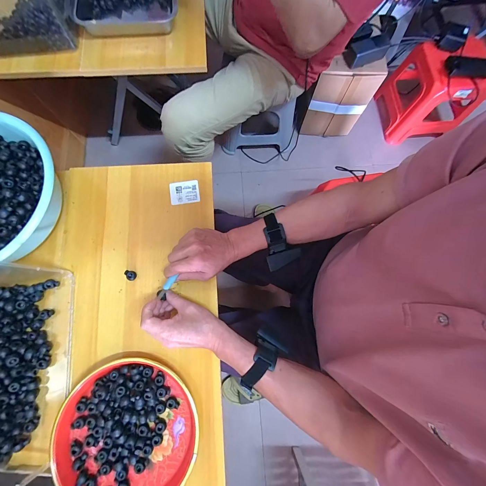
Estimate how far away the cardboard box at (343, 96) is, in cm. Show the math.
Edges: (384, 57), (333, 136)
True span ≈ 37.9 cm
Span in the image = √((384 − 333)² + (136 − 57)²) = 94 px
Focal length ≈ 240 px
Distance from the camera = focal length × true span / span in the image = 240 × 37.9 / 94 = 96.8 cm
